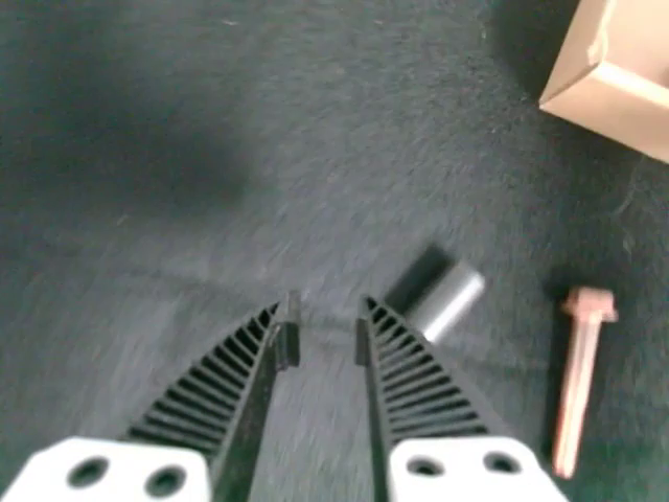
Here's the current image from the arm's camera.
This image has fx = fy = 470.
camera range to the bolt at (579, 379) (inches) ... 6.9
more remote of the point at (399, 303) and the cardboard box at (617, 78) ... point at (399, 303)
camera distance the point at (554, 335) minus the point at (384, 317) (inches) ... 2.7
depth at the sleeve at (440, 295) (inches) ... 7.2
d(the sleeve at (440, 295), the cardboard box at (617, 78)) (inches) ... 3.7
